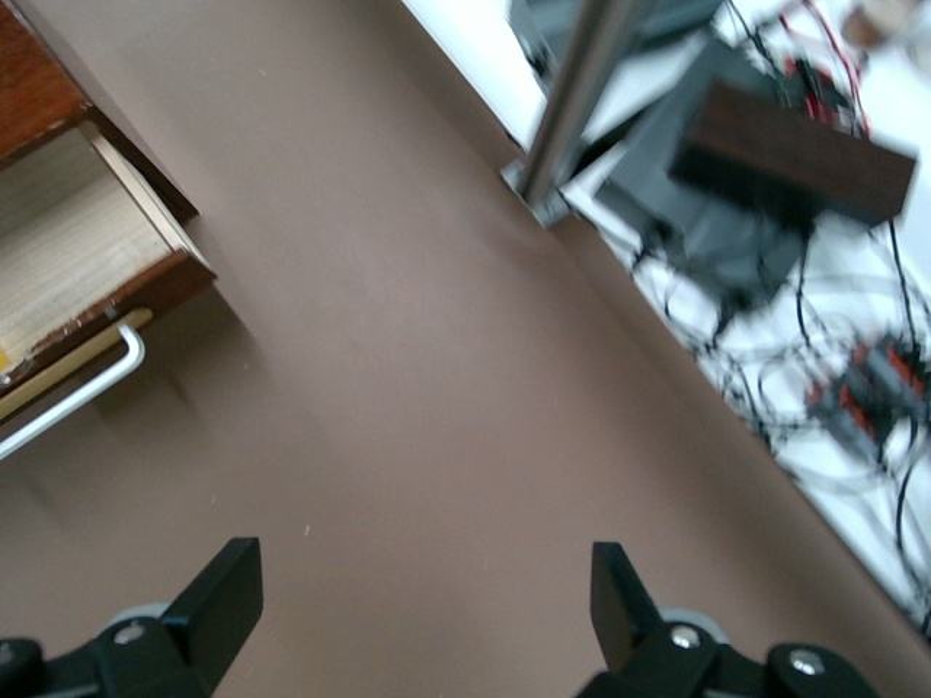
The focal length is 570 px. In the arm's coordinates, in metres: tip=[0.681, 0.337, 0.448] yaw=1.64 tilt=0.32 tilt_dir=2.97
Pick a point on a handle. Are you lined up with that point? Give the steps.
Handle: pixel (131, 362)
Spot straight below the gripper: (424, 488)
Gap right in the image ≈ -0.241 m
Gap up in the image ≈ 0.112 m
Image right, in the arm's axes = (cos(yaw), sin(yaw)) = (cos(1.64), sin(1.64)) = (-0.069, 0.998)
Image up, in the arm's axes = (-sin(yaw), cos(yaw)) = (-0.998, -0.069)
Move = gap right × image right + gap up × image up = -0.241 × (-0.069, 0.998) + 0.112 × (-0.998, -0.069) = (-0.095, -0.248) m
Goal = tip + move = (0.681, 0.337) + (-0.095, -0.248) = (0.586, 0.089) m
Length of the move = √((-0.095)² + (-0.248)²) = 0.266 m
Lined up (within 0.02 m)? 0.266 ≥ 0.02, so no
